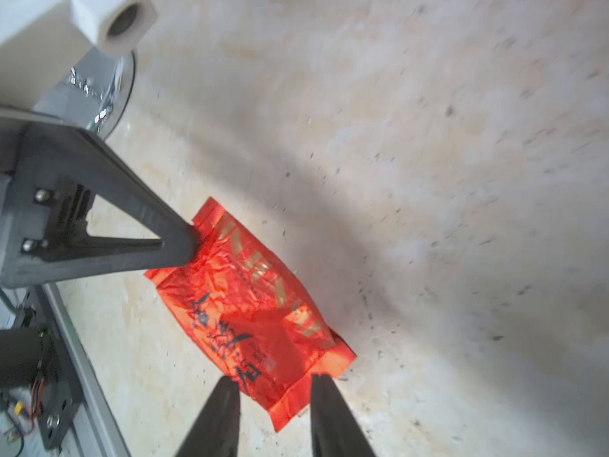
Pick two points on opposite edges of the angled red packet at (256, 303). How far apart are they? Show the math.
True size ≈ 5.0 cm
Opposite edges: (204, 352), (290, 272)
Apparent size = √((290 - 204)² + (352 - 272)²) = 117 px
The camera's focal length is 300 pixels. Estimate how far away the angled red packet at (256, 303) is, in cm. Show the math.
Distance = focal length × true size / apparent size = 300 × 5.0 / 117 = 12.8 cm
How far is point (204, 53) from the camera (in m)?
0.303
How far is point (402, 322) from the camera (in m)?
0.158
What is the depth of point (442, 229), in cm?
15.6
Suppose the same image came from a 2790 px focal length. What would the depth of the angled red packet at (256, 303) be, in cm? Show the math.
Distance = focal length × true size / apparent size = 2790 × 5.0 / 117 = 119.2 cm
